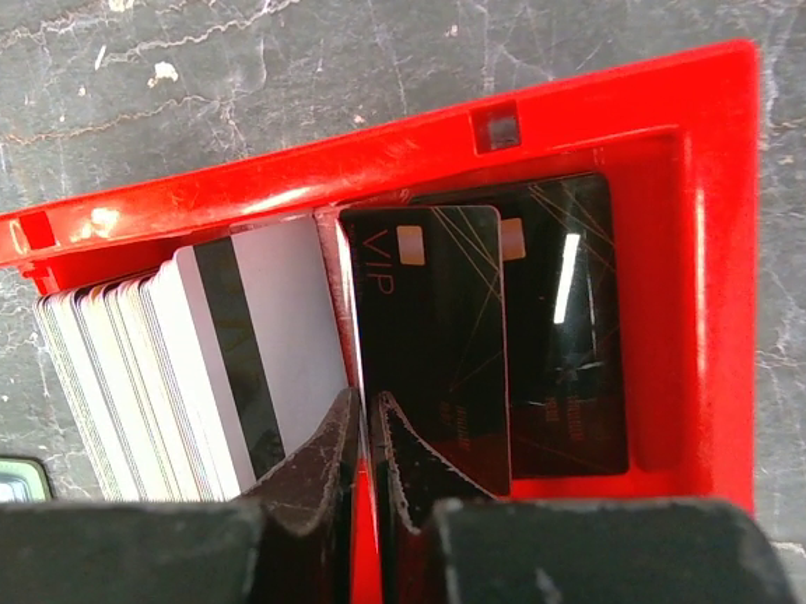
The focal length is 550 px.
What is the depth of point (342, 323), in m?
0.19
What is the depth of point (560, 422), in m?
0.15
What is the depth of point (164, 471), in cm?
15.2
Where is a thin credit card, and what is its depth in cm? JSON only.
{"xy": [424, 262], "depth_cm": 13.4}
